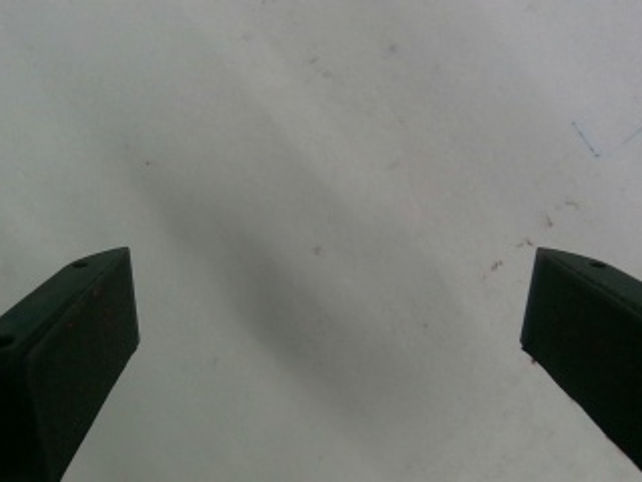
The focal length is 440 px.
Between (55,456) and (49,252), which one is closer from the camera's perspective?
(55,456)

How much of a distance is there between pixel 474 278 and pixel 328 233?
0.049 meters

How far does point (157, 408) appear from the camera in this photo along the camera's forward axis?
0.142m

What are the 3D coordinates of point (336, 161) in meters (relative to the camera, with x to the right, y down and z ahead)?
(0.004, -0.025, 0.137)

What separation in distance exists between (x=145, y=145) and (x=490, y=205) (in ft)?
0.361

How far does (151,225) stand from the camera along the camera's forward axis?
0.135 metres

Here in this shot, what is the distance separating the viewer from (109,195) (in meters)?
0.133

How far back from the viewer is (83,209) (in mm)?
133

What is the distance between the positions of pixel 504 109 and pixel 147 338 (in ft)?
0.442

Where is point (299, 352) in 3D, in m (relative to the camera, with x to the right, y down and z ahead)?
(-0.007, 0.037, 0.143)

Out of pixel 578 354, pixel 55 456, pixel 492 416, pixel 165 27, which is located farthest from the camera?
pixel 492 416

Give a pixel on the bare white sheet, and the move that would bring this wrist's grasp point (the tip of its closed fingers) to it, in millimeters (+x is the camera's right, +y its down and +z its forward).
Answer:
(283, 151), offset (-12, -34, 23)

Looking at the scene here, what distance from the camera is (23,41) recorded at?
12.5 centimetres

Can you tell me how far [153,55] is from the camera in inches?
5.07

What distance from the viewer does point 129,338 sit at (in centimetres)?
8.8

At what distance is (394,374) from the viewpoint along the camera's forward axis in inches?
5.75

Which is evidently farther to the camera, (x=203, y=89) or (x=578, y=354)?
(x=203, y=89)

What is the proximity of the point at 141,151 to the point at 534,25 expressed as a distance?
0.126 meters
